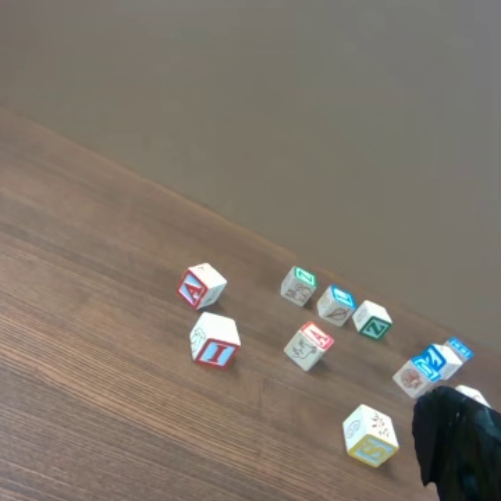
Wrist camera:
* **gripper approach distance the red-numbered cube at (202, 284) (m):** 0.29
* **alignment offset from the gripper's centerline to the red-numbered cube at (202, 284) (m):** left by 0.01; down by 0.14
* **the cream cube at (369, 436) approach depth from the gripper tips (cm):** 18
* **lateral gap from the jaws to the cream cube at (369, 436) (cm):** right by 12
